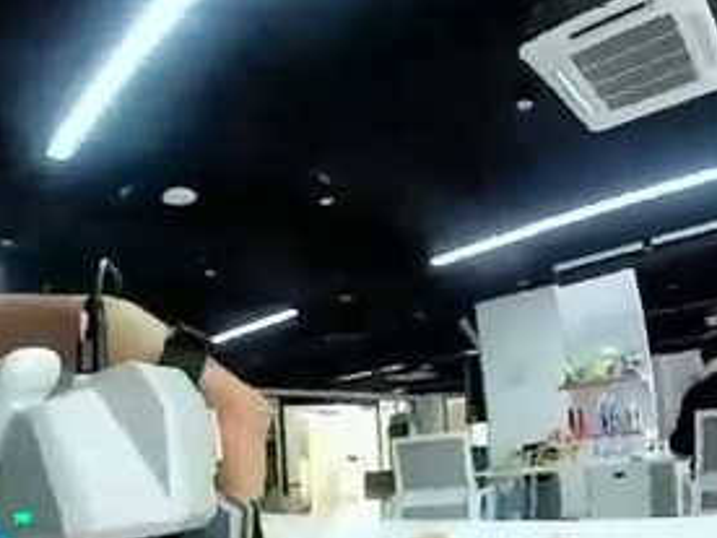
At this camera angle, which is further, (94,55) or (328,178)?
(328,178)

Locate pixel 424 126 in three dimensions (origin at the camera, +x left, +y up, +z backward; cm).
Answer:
(-40.7, 82.8, -309.8)

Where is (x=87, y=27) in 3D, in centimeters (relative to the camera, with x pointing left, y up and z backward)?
(108.8, 114.1, -205.9)

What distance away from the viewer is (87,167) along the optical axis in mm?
3027

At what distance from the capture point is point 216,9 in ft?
7.099

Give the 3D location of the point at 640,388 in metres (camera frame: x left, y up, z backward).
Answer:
(-2.052, -0.699, -3.495)

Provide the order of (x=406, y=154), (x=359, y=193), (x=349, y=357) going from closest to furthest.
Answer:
(x=406, y=154) < (x=359, y=193) < (x=349, y=357)

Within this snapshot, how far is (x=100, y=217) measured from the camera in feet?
11.604

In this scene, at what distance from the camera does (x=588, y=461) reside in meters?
2.996

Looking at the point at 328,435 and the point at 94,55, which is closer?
the point at 94,55

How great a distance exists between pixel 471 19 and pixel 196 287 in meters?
3.422

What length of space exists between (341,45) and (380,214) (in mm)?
1707

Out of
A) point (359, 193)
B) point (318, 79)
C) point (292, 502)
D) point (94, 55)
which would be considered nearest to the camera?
point (94, 55)

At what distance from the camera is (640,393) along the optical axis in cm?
347.8

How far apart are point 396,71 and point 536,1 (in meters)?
0.820

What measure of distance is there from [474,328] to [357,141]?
9.970ft

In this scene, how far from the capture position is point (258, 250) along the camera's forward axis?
4326 mm

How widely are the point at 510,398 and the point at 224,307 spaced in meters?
2.884

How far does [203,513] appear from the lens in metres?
0.177

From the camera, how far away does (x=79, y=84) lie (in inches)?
93.50

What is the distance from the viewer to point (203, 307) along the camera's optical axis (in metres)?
5.151

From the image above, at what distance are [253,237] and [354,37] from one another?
2.080 metres

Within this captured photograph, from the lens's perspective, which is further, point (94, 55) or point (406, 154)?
point (406, 154)
